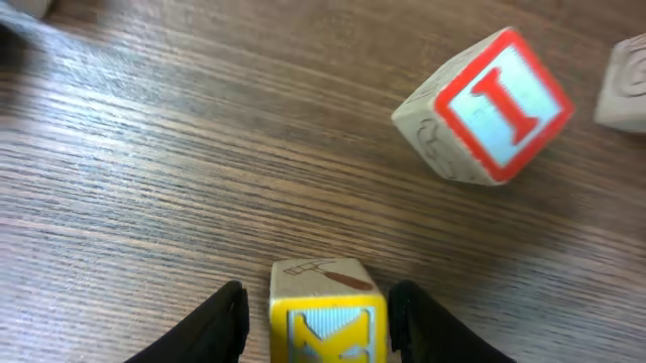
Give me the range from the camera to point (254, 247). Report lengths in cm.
10.8 cm

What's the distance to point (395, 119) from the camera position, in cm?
10.6 cm

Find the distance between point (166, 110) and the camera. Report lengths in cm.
10.2 cm

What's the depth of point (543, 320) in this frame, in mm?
123 mm

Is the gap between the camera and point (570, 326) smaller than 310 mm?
Yep

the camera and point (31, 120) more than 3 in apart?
Yep

